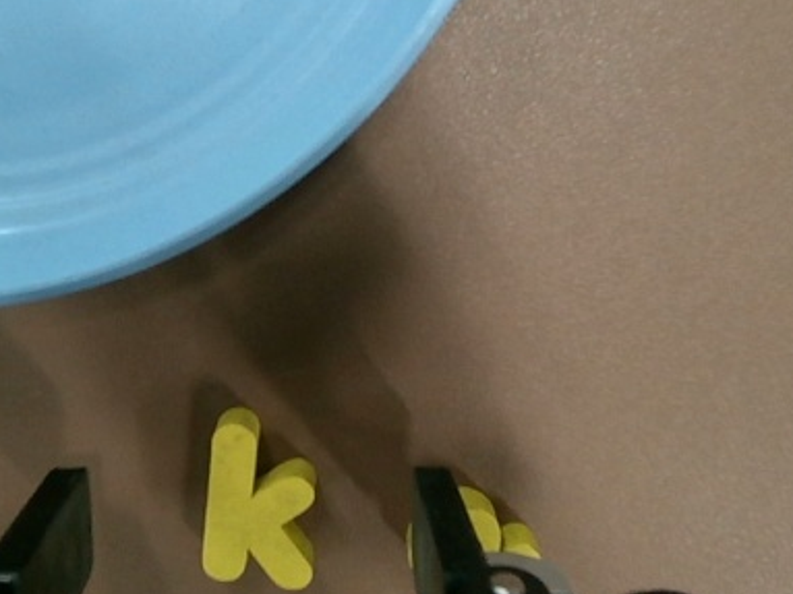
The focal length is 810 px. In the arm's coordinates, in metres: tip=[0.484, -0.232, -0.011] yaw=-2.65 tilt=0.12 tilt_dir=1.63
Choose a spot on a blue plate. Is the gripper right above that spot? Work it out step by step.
Blue plate: pixel (46, 5)
Where the gripper would land: (250, 504)
Offset right in the picture ≈ -0.033 m
Offset up in the picture ≈ 0.101 m
Picture right, in the arm's axes = (cos(yaw), sin(yaw)) = (cos(-2.65), sin(-2.65)) = (-0.882, -0.472)
Picture up, in the arm's axes = (-sin(yaw), cos(yaw)) = (0.472, -0.882)
Move = offset right * picture right + offset up * picture up = -0.033 * (-0.882, -0.472) + 0.101 * (0.472, -0.882) = (0.077, -0.074) m
New position = tip + move = (0.484, -0.232) + (0.077, -0.074) = (0.561, -0.306) m
Length of the move = sqrt(0.077^2 + (-0.074)^2) = 0.107 m
Lined up (within 0.02 m)? 0.107 >= 0.02, so no
